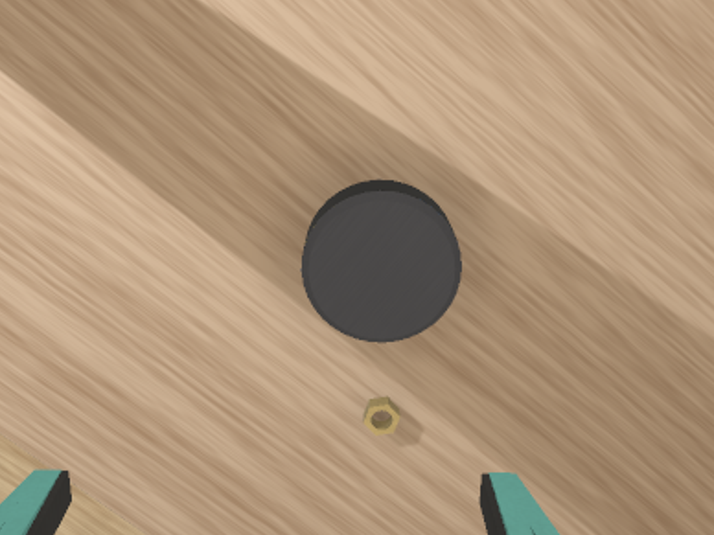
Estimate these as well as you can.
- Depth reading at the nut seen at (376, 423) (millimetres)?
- around 482 millimeters
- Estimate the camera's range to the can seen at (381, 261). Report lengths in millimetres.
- around 416 millimeters
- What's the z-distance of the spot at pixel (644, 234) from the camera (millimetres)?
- around 448 millimeters
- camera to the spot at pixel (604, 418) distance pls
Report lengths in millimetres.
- around 485 millimeters
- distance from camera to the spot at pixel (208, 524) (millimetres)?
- around 511 millimeters
